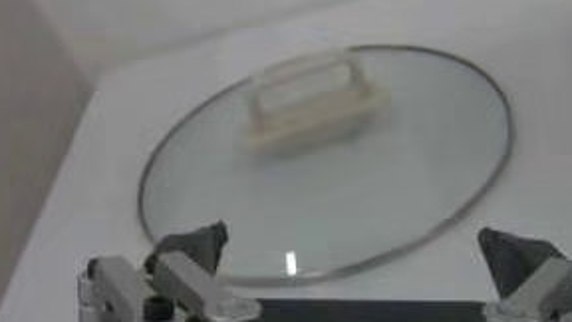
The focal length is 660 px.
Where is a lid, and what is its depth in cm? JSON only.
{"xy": [348, 150], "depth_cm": 47.3}
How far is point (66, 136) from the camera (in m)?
0.767
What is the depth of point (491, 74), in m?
0.520
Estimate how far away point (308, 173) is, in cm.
46.0
